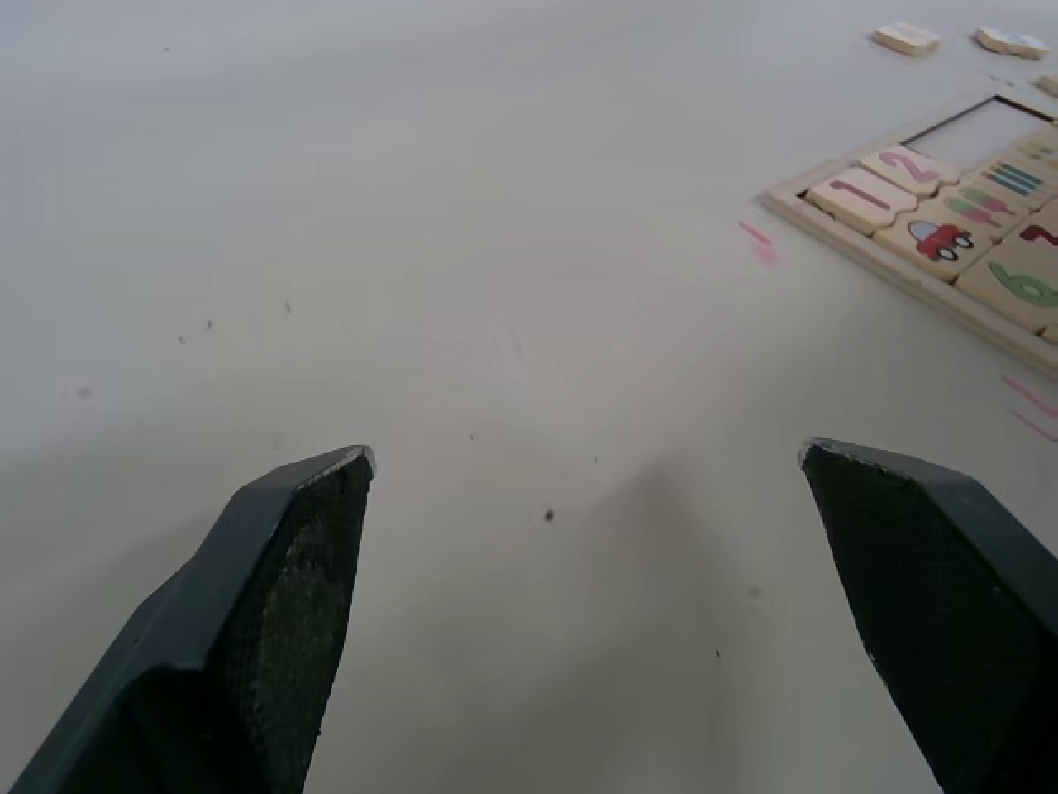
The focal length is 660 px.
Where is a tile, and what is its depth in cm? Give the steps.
Position in the image: (910, 169)
Edges: (870, 154), (943, 184)
Size in pixels = √((943 - 870)² + (184 - 154)²) = 79 px
Real size ≈ 2.9 cm
Depth = focal length × real size / size in pixels = 660 × 2.9 / 79 = 24.2 cm
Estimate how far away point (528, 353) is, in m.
0.160
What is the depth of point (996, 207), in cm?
23.4
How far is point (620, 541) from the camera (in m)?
0.128
